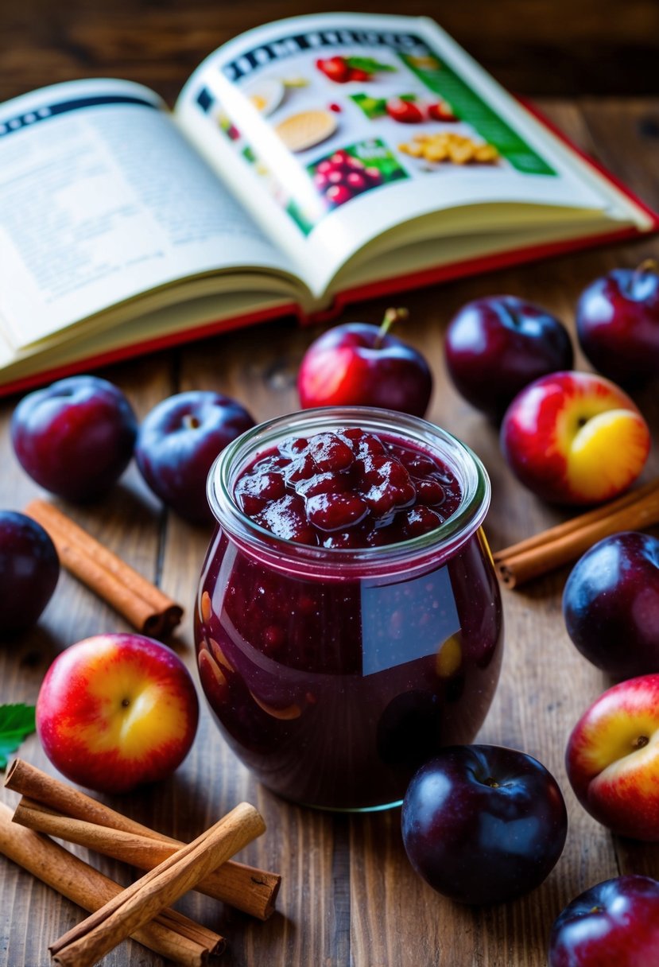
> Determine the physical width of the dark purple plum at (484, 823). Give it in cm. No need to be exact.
5
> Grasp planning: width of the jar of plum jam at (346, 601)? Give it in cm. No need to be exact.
9
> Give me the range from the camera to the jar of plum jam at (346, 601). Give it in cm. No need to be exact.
48
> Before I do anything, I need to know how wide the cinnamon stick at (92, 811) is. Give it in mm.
12
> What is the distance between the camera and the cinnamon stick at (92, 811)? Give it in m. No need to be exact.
0.51
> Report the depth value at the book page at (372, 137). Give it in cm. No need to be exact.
79
